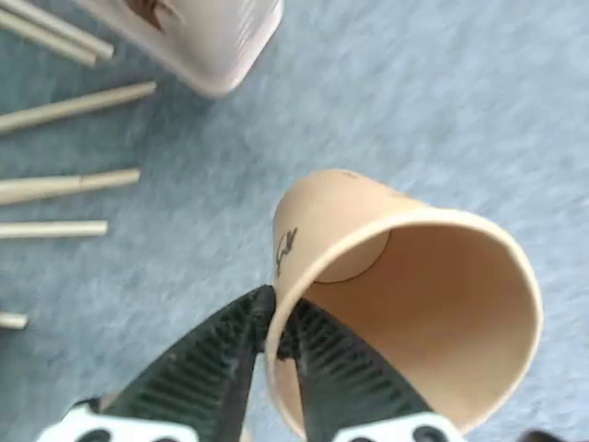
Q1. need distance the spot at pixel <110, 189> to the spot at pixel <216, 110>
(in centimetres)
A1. 7.6 centimetres

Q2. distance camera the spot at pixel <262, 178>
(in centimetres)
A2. Maybe 25.7 centimetres.

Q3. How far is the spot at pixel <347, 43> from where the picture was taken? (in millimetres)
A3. It's about 257 millimetres away.

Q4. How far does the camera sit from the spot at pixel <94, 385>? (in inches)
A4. 10.0 inches from the camera.

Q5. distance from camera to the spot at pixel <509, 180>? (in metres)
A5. Maybe 0.292 metres.

